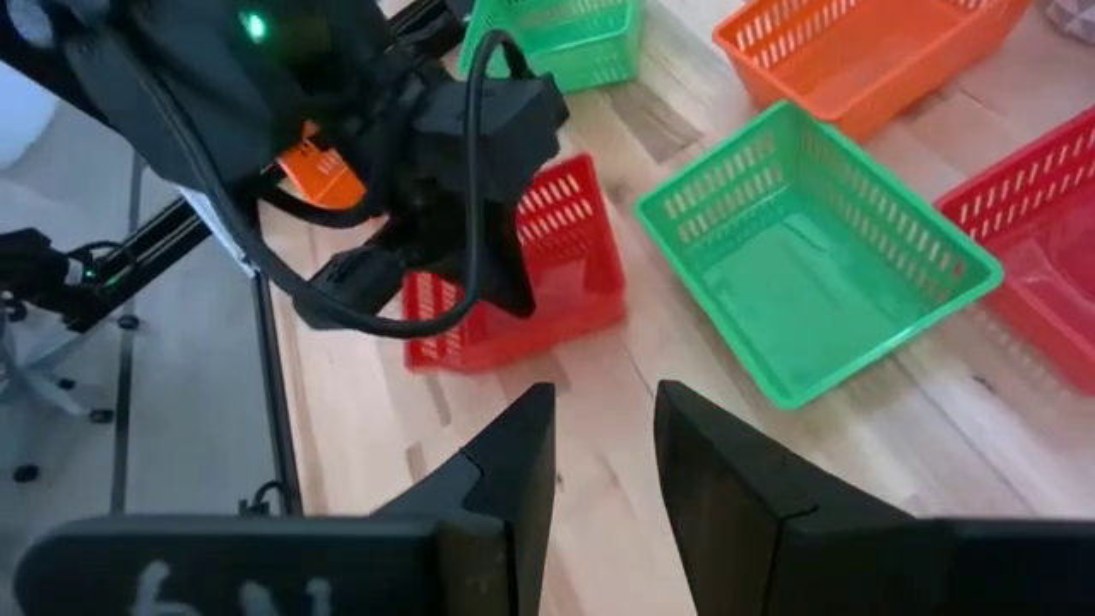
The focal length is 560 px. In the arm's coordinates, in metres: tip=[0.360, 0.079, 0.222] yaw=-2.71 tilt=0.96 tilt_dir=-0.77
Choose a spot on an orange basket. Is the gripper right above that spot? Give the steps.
Orange basket: pixel (849, 57)
Where the gripper would land: (772, 539)
Offset right in the picture: about 0.110 m
Offset up in the picture: about 0.307 m
Picture right, in the arm's axes = (cos(yaw), sin(yaw)) = (cos(-2.71), sin(-2.71)) = (-0.908, -0.418)
Picture up, in the arm's axes = (-sin(yaw), cos(yaw)) = (0.418, -0.908)
Move = offset right * picture right + offset up * picture up = 0.110 * (-0.908, -0.418) + 0.307 * (0.418, -0.908) = (0.028, -0.325) m
Goal = tip + move = (0.360, 0.079) + (0.028, -0.325) = (0.388, -0.246) m
Length of the move = sqrt(0.028^2 + (-0.325)^2) = 0.326 m
Lined up (within 0.02 m)? 0.326 >= 0.02, so no
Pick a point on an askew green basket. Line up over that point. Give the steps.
Askew green basket: pixel (823, 264)
Where the gripper would land: (772, 539)
Offset right in the picture: about 0.059 m
Offset up in the picture: about 0.154 m
Picture right, in the arm's axes = (cos(yaw), sin(yaw)) = (cos(-2.71), sin(-2.71)) = (-0.908, -0.418)
Picture up, in the arm's axes = (-sin(yaw), cos(yaw)) = (0.418, -0.908)
Move = offset right * picture right + offset up * picture up = 0.059 * (-0.908, -0.418) + 0.154 * (0.418, -0.908) = (0.011, -0.164) m
Goal = tip + move = (0.360, 0.079) + (0.011, -0.164) = (0.371, -0.085) m
Length of the move = sqrt(0.011^2 + (-0.164)^2) = 0.164 m
Lined up to begin with (within 0.02 m)? 0.164 >= 0.02, so no
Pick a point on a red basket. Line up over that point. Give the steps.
Red basket: pixel (565, 231)
Where the gripper would land: (772, 539)
Offset right in the picture: about -0.099 m
Offset up in the picture: about 0.208 m
Picture right, in the arm's axes = (cos(yaw), sin(yaw)) = (cos(-2.71), sin(-2.71)) = (-0.908, -0.418)
Picture up, in the arm's axes = (-sin(yaw), cos(yaw)) = (0.418, -0.908)
Move = offset right * picture right + offset up * picture up = -0.099 * (-0.908, -0.418) + 0.208 * (0.418, -0.908) = (0.177, -0.147) m
Goal = tip + move = (0.360, 0.079) + (0.177, -0.147) = (0.537, -0.068) m
Length of the move = sqrt(0.177^2 + (-0.147)^2) = 0.230 m
Lined up to begin with (within 0.02 m)? 0.230 >= 0.02, so no
